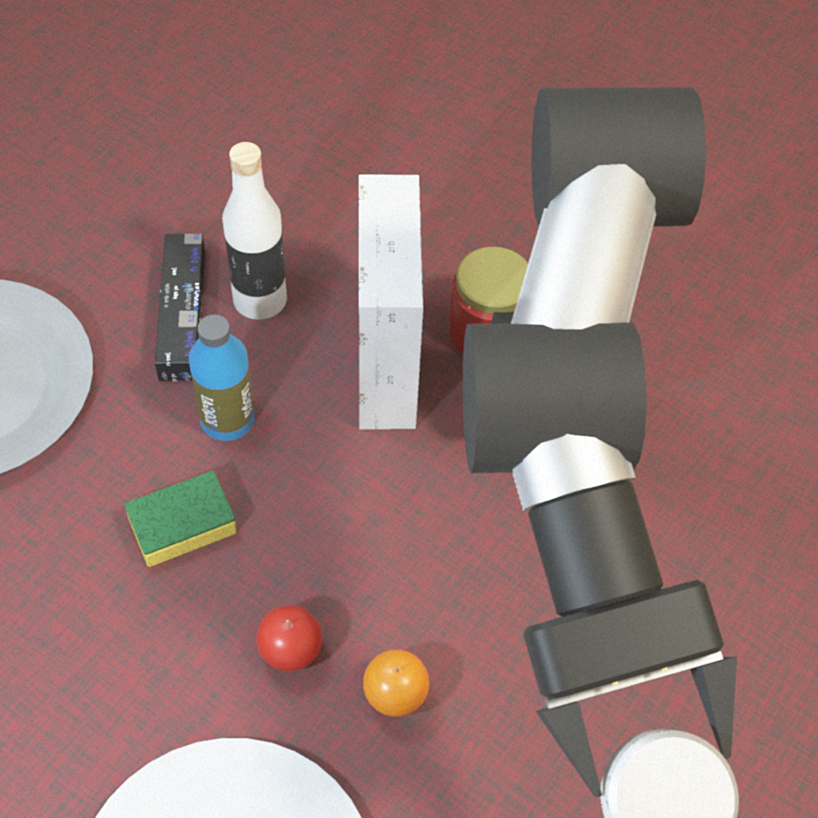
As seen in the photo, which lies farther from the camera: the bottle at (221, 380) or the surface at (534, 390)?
The bottle at (221, 380)
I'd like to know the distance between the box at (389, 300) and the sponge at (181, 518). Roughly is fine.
1 ft
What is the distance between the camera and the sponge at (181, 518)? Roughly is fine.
4 ft
